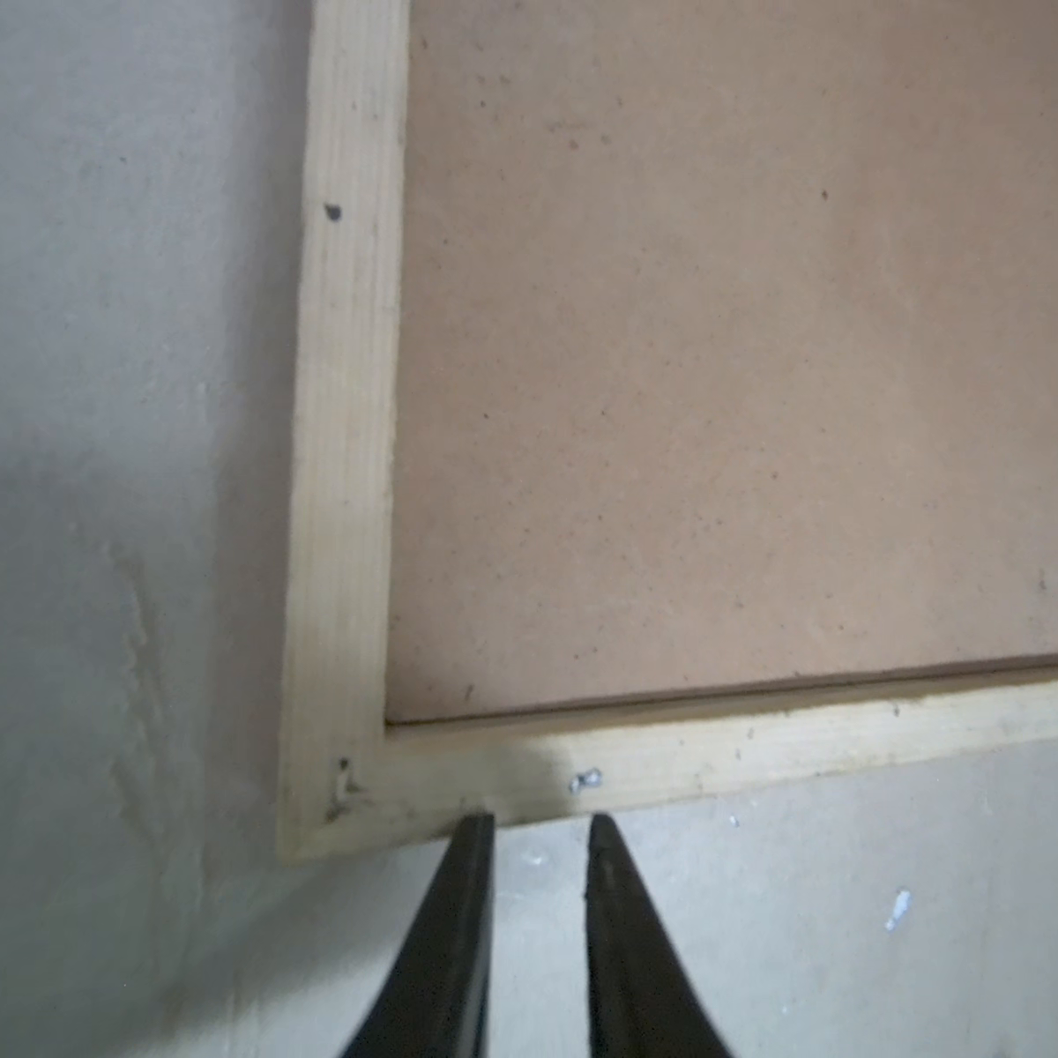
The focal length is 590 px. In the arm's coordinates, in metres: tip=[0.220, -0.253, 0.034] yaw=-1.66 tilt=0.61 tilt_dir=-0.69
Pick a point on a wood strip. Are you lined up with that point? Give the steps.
Wood strip: pixel (356, 68)
Going straight down, the gripper lands at: (517, 830)
Offset right in the picture ~ -0.028 m
Offset up in the picture ~ 0.118 m
Picture right, in the arm's axes = (cos(yaw), sin(yaw)) = (cos(-1.66), sin(-1.66)) = (-0.089, -0.996)
Picture up, in the arm's axes = (-sin(yaw), cos(yaw)) = (0.996, -0.089)
Move = offset right * picture right + offset up * picture up = -0.028 * (-0.089, -0.996) + 0.118 * (0.996, -0.089) = (0.120, 0.017) m
New position = tip + move = (0.220, -0.253) + (0.120, 0.017) = (0.340, -0.236) m
Length of the move = sqrt(0.120**2 + 0.017**2) = 0.121 m
Lined up (within 0.02 m)? 0.121 >= 0.02, so no
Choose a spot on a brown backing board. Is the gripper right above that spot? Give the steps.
Brown backing board: pixel (845, 365)
Going straight down, the gripper lands at: (517, 830)
Offset right in the picture ~ 0.086 m
Offset up in the picture ~ 0.085 m
Picture right, in the arm's axes = (cos(yaw), sin(yaw)) = (cos(-1.66), sin(-1.66)) = (-0.089, -0.996)
Picture up, in the arm's axes = (-sin(yaw), cos(yaw)) = (0.996, -0.089)
Move = offset right * picture right + offset up * picture up = 0.086 * (-0.089, -0.996) + 0.085 * (0.996, -0.089) = (0.077, -0.093) m
New position = tip + move = (0.220, -0.253) + (0.077, -0.093) = (0.297, -0.346) m
Length of the move = sqrt(0.077**2 + (-0.093)**2) = 0.121 m
Lined up (within 0.02 m)? 0.121 >= 0.02, so no
